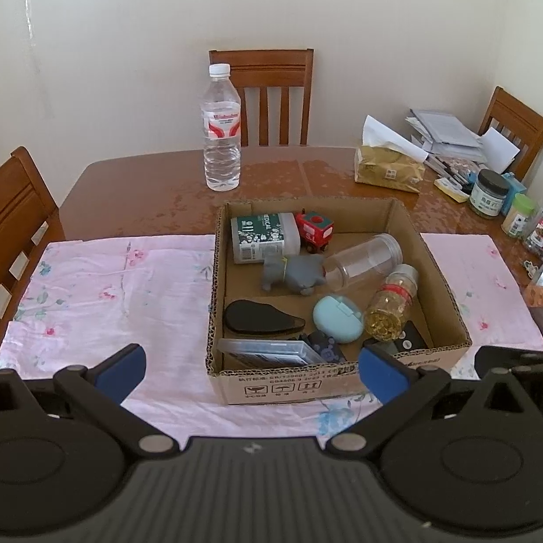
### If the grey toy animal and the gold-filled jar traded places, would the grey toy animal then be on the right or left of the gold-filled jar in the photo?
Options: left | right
right

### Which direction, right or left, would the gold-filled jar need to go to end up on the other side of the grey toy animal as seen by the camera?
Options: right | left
left

